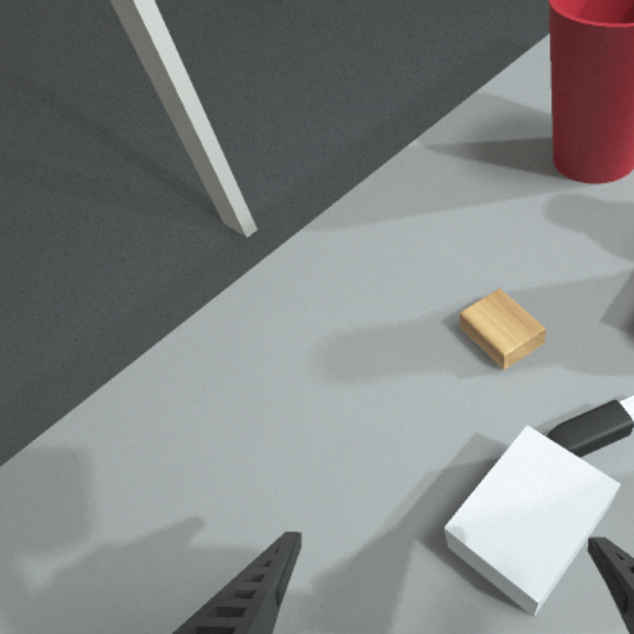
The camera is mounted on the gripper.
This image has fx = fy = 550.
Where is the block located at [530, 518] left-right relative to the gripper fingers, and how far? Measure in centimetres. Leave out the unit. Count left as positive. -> -3.6
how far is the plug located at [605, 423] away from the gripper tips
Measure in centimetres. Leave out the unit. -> 11.7
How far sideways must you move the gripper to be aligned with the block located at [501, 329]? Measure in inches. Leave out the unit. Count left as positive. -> -1.4
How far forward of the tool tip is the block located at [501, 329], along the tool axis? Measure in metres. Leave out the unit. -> 0.133
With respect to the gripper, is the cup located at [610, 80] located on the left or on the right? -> right
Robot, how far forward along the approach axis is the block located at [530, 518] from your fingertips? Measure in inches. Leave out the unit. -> 2.0
